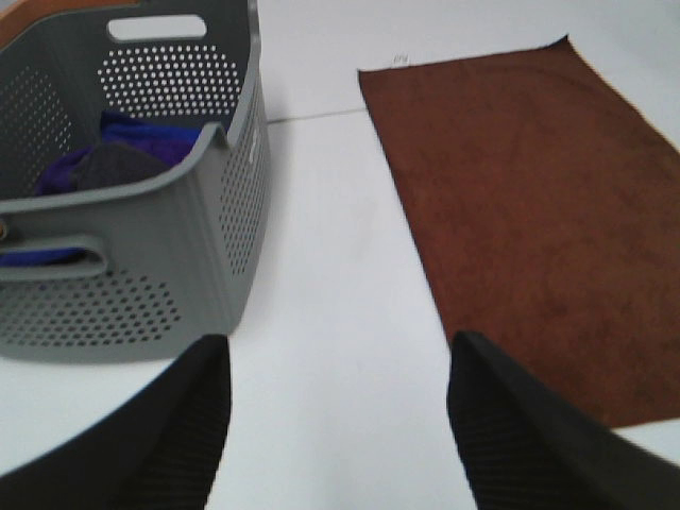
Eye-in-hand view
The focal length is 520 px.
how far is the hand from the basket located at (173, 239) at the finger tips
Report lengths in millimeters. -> 268 millimeters
